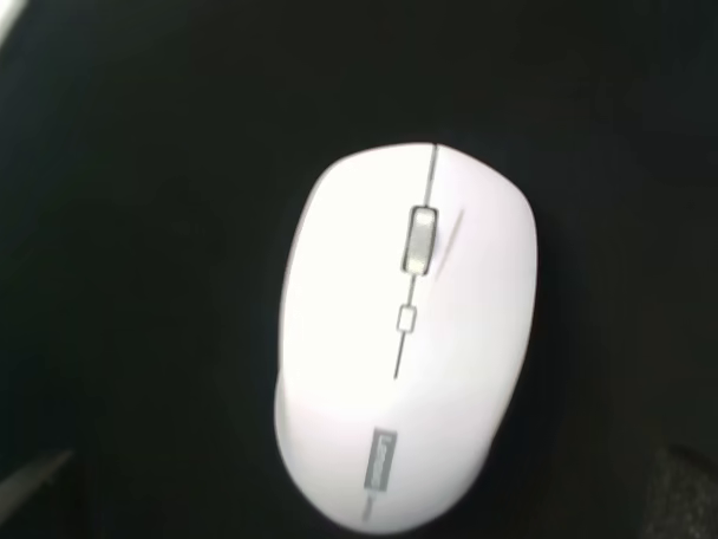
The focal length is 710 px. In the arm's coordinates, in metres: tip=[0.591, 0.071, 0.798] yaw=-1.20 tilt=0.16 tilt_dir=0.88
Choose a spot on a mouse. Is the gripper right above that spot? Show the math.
Mouse: pixel (405, 338)
Going straight down, the gripper lands at: (371, 385)
Gap right in the picture ~ 0.007 m
Gap up in the picture ~ 0.010 m
Picture right, in the arm's axes = (cos(yaw), sin(yaw)) = (cos(-1.20), sin(-1.20)) = (0.362, -0.932)
Picture up, in the arm's axes = (-sin(yaw), cos(yaw)) = (0.932, 0.362)
Move = gap right * picture right + gap up * picture up = 0.007 * (0.362, -0.932) + 0.010 * (0.932, 0.362) = (0.012, -0.003) m
New position = tip + move = (0.591, 0.071) + (0.012, -0.003) = (0.603, 0.068) m
Distance to move = sqrt(0.012**2 + (-0.003)**2) = 0.012 m
Lined up (within 0.02 m)? 0.012 < 0.02, so yes
